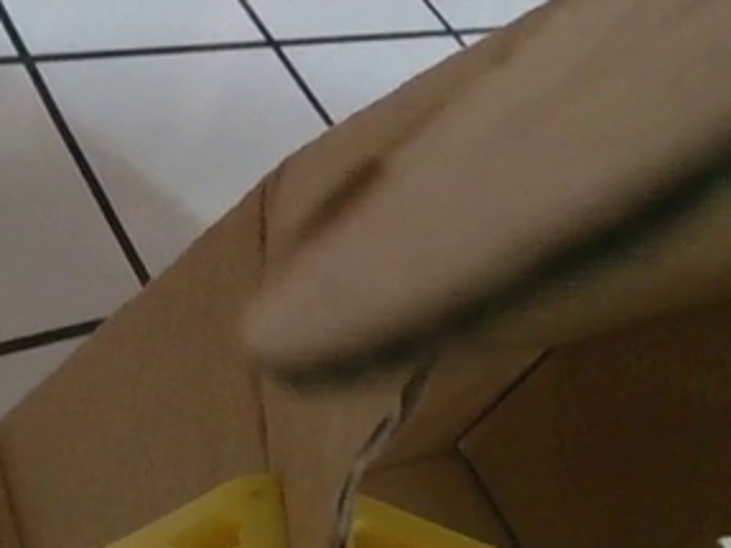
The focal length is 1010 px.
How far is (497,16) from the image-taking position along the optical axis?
46.7 centimetres

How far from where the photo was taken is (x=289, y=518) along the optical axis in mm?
86

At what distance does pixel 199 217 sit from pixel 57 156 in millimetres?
46

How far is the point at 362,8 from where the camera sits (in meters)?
0.419

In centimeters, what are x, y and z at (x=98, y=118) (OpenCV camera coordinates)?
(-8.4, -4.9, 30.6)

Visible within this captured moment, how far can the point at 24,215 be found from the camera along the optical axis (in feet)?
0.886

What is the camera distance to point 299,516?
0.084 m

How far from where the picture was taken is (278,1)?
0.393 meters

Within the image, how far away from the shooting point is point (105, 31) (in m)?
0.334

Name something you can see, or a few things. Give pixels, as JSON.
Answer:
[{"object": "blurred panel", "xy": [686, 149]}]

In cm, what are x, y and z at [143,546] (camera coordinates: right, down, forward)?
(-1.8, 2.2, 8.1)

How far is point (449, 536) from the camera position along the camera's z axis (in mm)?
85
